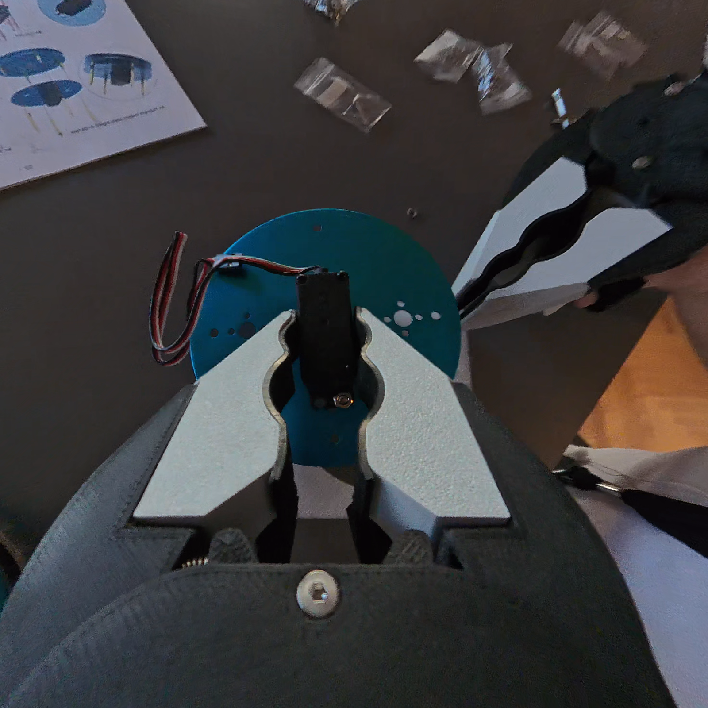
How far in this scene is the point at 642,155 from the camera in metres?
0.178

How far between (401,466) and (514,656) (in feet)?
0.107

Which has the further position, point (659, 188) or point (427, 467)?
point (659, 188)

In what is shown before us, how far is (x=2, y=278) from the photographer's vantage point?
0.169 m

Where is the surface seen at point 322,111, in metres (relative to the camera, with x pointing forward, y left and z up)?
(0.256, 0.025, 0.177)

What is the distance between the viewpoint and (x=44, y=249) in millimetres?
178

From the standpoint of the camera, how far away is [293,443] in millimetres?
141

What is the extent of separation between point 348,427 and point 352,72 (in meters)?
0.280

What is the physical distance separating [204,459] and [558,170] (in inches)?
8.56

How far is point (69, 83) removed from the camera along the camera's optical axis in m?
0.206

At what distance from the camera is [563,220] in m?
0.193

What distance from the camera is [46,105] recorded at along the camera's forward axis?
198mm

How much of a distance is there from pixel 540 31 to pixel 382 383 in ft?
1.453

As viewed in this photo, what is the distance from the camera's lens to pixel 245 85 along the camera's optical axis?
0.798 ft

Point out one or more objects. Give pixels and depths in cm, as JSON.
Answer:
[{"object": "round blue plate", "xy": [364, 252], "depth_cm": 16.8}, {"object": "black servo", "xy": [325, 334], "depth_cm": 12.7}, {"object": "instruction sheet", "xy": [20, 59], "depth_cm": 20.0}]

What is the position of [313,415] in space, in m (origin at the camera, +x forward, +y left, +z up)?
(0.143, 0.017, -0.025)

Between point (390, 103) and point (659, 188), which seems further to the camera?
point (390, 103)

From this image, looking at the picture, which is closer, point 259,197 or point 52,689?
point 52,689
